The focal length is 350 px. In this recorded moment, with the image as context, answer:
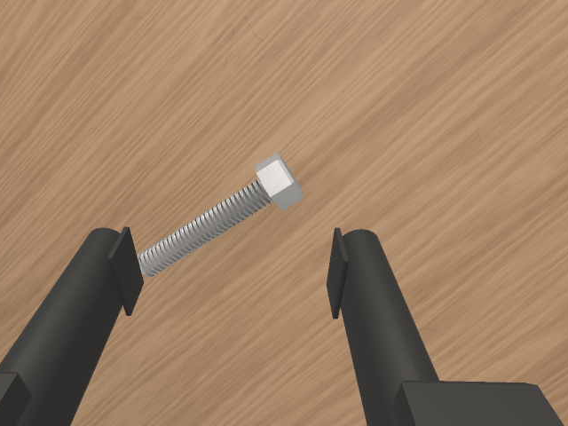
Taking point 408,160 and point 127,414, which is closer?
point 408,160

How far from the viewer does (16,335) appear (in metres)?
0.227

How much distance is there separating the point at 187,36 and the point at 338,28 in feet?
0.303

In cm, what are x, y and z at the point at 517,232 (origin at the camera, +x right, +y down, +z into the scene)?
(11.0, 0.9, 17.6)

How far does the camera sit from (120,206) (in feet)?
0.709

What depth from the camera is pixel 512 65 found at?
18.0 cm

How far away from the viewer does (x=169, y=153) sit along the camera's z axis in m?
0.212

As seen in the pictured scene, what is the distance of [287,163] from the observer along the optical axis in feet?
0.649

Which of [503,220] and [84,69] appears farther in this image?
[84,69]

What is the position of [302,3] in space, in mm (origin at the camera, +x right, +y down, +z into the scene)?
(10, -120, 201)

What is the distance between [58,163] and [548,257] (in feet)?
0.946

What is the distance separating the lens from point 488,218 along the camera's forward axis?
178 mm

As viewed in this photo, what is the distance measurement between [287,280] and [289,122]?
0.291ft

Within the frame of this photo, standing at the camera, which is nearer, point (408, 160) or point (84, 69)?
point (408, 160)

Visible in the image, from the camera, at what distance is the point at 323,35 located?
0.197 meters

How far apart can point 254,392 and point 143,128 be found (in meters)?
0.173

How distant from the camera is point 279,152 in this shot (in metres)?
0.199
